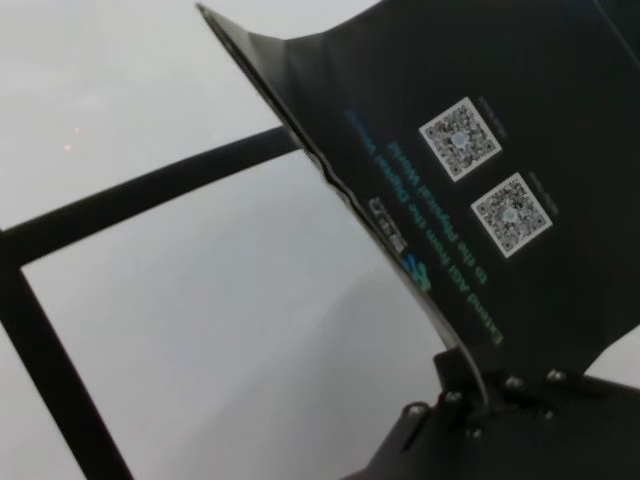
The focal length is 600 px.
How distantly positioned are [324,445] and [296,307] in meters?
0.066

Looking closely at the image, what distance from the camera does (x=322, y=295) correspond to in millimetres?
306

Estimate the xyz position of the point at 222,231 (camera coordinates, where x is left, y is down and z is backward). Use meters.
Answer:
(0.052, -0.010, -0.295)

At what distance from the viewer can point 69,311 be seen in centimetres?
25.1

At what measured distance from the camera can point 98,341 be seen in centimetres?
25.4

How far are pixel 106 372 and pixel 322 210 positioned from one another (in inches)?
5.28

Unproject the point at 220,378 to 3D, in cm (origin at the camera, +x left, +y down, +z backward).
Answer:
(4.8, 5.8, -27.3)

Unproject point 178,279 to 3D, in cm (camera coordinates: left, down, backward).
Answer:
(6.9, 1.3, -27.7)

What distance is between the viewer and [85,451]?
24.2 centimetres

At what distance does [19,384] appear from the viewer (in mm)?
236

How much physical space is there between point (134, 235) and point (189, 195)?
0.112ft

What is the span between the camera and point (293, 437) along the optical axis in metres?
0.279

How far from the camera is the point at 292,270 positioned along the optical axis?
304mm

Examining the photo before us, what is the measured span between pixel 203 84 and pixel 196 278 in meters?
0.110

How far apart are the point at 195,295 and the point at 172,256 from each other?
2.1 centimetres

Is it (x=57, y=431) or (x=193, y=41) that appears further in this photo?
(x=193, y=41)

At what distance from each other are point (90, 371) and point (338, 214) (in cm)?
14.5

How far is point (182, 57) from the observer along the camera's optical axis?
0.318 meters

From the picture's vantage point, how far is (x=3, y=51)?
0.931 feet
